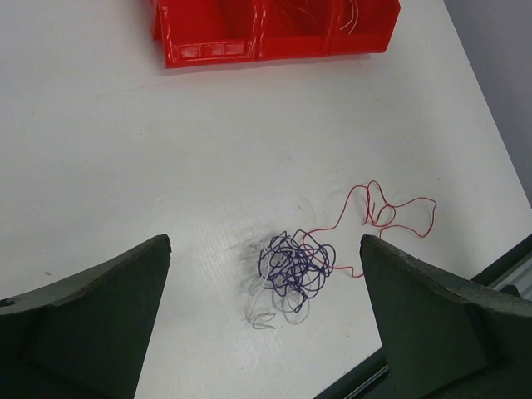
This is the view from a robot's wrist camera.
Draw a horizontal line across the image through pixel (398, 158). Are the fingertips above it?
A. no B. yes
A.
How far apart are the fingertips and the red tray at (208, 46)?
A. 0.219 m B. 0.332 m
B.
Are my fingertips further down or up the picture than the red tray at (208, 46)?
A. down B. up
A.
